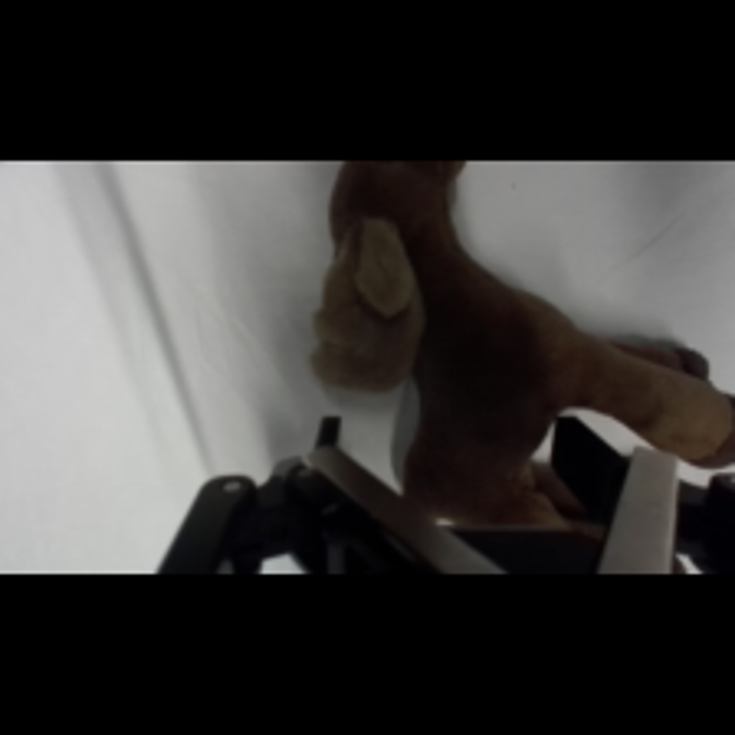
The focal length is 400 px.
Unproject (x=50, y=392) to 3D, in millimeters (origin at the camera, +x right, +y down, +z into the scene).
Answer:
(-152, 9, 190)

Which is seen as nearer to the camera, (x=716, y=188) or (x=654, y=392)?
(x=654, y=392)

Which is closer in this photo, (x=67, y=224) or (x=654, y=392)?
(x=654, y=392)

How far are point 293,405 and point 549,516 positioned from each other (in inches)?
4.66

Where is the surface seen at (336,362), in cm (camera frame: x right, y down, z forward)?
(-1.2, -0.4, 14.4)

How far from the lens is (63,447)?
7.72 inches

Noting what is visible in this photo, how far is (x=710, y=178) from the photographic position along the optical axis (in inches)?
6.52

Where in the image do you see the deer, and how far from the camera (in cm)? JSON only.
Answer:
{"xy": [477, 362], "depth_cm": 13.9}

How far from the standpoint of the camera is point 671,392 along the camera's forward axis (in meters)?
0.136

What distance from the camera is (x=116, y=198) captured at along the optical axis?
17.0 cm

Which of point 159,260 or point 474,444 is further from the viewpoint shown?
point 159,260

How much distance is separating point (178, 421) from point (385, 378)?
0.112 metres

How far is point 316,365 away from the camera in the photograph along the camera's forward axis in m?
0.150

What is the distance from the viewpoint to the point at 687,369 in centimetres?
17.0

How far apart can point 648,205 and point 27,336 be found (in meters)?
0.282

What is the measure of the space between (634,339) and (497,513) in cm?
10.4

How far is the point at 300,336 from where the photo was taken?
0.599ft

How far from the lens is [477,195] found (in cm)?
16.8
